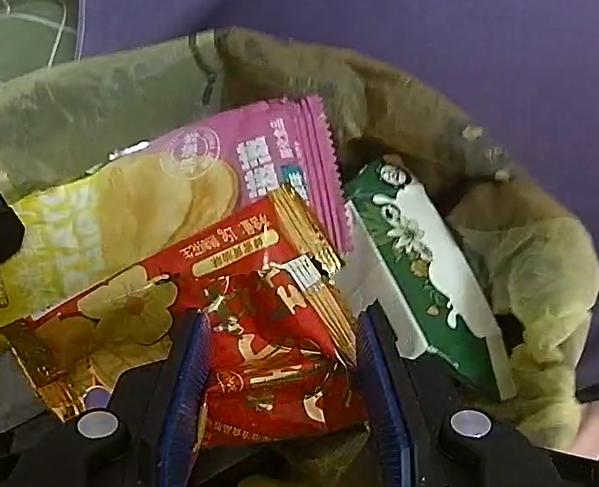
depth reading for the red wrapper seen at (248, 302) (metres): 0.133
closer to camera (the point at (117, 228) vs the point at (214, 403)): point at (214, 403)
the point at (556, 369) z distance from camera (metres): 0.107
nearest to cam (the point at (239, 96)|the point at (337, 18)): point at (239, 96)
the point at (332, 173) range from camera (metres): 0.159
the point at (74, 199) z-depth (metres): 0.156
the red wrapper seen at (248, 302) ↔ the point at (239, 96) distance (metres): 0.083
